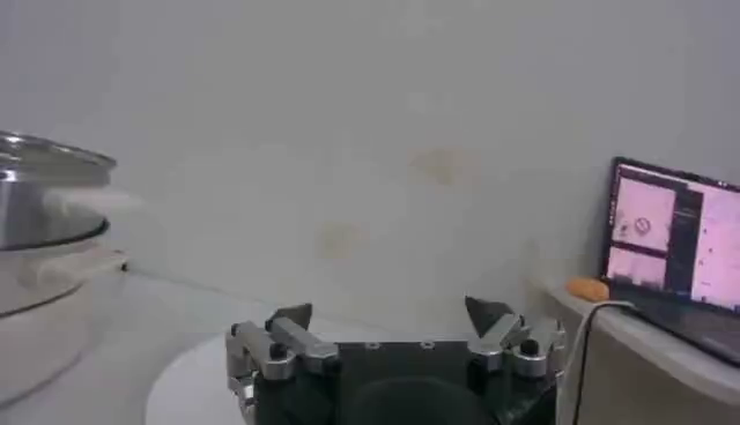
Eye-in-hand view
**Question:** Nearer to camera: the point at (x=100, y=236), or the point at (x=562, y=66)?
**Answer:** The point at (x=100, y=236)

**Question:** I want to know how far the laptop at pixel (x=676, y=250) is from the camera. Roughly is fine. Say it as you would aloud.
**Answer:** Six hundred eighty-one millimetres

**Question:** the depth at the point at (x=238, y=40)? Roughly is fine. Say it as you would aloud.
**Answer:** Six hundred thirty-seven millimetres

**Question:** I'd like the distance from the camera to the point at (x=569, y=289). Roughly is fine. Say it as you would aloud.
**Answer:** Six hundred thirty-one millimetres

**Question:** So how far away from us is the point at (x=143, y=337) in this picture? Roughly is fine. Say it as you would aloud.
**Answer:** Four hundred eighty-six millimetres

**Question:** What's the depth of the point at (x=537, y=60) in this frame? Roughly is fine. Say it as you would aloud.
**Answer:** Six hundred sixty-six millimetres

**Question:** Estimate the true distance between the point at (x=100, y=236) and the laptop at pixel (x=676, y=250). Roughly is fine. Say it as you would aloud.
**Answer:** Eight hundred ninety millimetres

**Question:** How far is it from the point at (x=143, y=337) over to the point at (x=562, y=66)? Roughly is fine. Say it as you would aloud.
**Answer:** Seven hundred ninety millimetres

